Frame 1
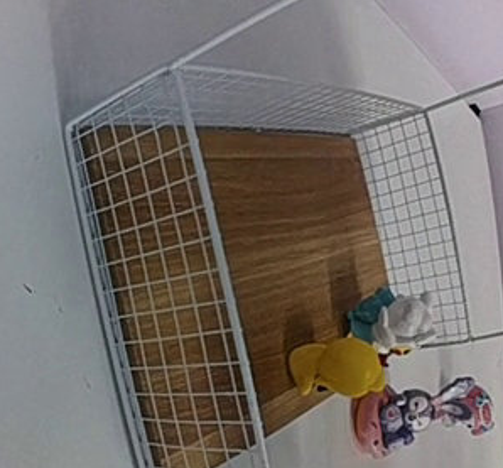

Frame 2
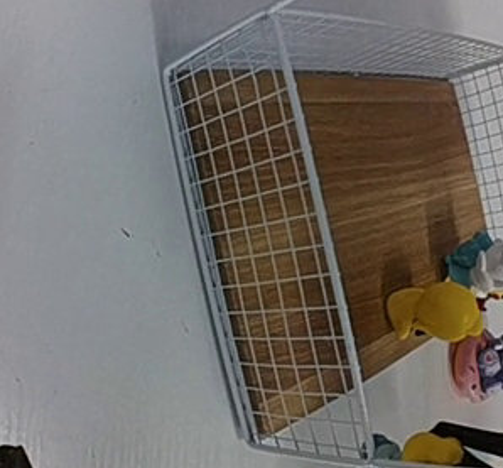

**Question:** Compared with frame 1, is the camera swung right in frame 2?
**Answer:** no

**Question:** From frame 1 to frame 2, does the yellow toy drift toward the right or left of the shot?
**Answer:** right

